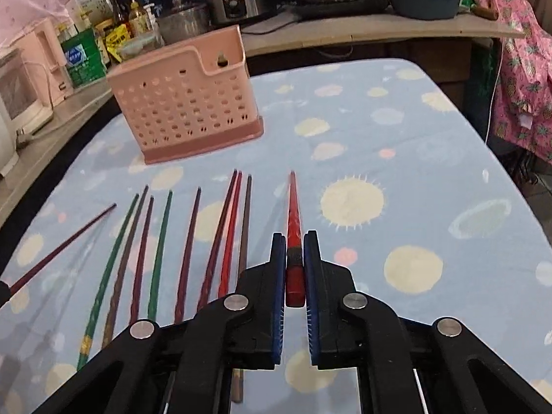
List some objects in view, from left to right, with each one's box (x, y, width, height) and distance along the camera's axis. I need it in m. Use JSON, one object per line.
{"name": "green chopstick", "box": [77, 194, 62, 176], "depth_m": 0.189}
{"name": "brown chopstick", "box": [101, 186, 48, 163], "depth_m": 0.208}
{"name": "pink plastic basket", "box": [108, 26, 156, 138], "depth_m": 0.362}
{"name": "brown chopstick", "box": [231, 175, 21, 228], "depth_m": 0.164}

